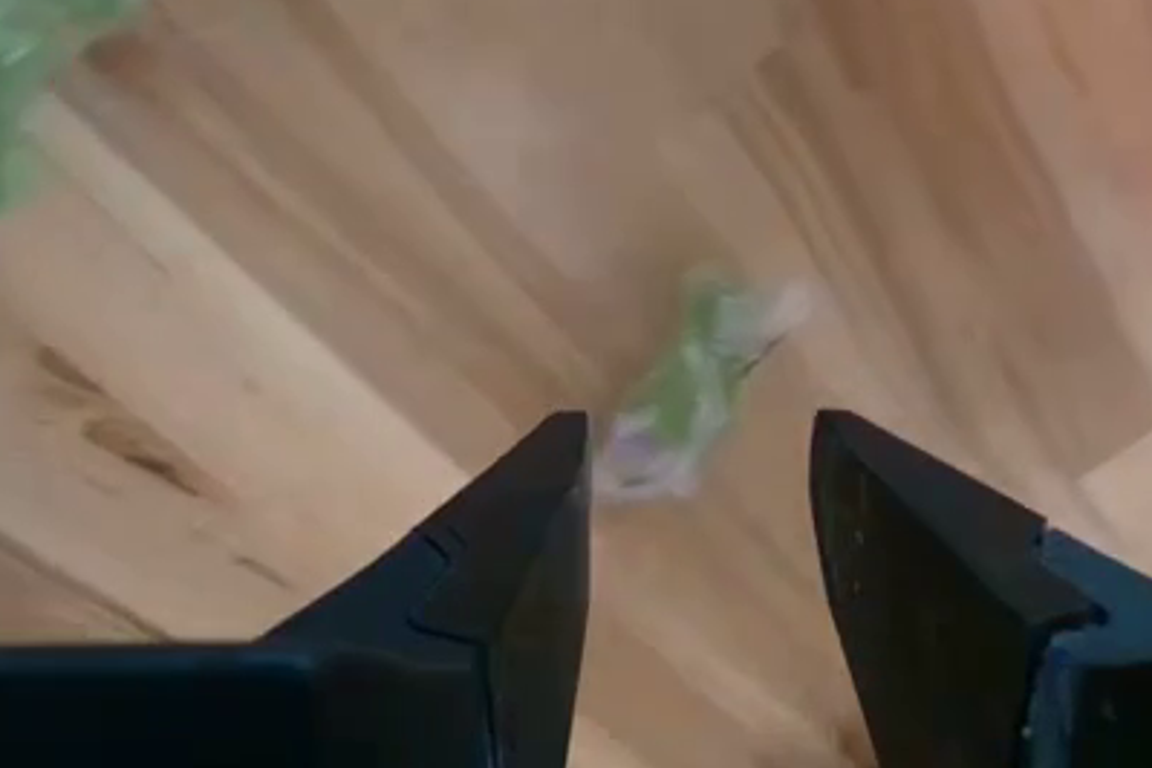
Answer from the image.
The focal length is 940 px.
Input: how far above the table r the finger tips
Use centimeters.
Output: 11.4cm
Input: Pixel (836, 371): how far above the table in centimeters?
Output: 0.0cm
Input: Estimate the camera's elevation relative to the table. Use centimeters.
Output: 20.1cm
